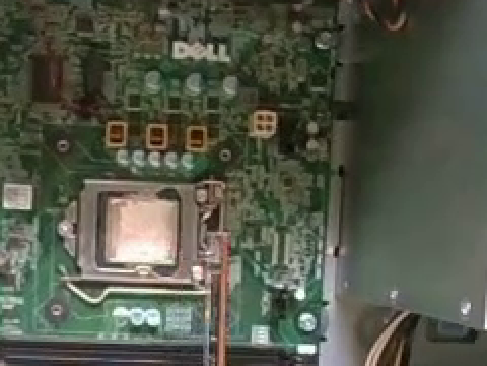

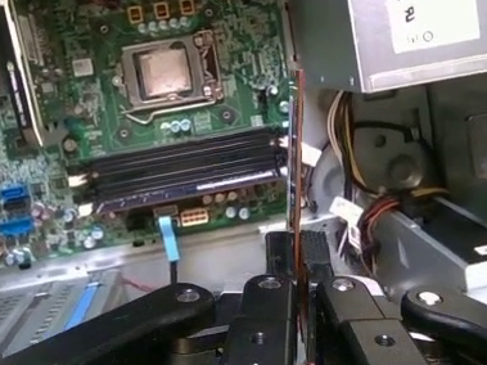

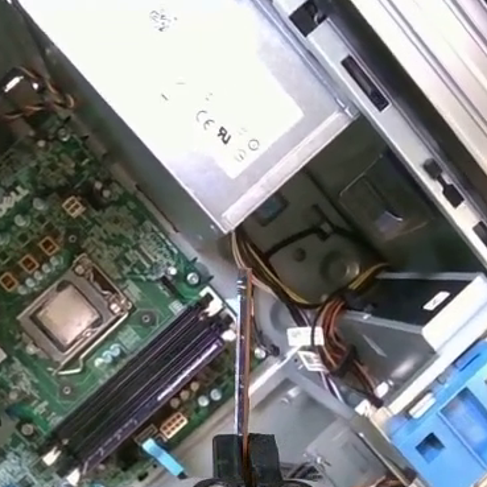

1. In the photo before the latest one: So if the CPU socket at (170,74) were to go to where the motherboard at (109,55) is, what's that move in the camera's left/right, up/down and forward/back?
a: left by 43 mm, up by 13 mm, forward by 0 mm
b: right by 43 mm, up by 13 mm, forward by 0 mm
a
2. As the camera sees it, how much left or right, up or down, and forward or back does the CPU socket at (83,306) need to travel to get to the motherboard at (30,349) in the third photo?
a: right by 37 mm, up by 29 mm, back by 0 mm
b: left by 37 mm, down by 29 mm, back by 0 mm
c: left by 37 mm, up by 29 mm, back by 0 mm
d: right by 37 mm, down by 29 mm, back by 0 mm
b
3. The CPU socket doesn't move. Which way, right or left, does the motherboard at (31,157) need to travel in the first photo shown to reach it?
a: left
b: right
b
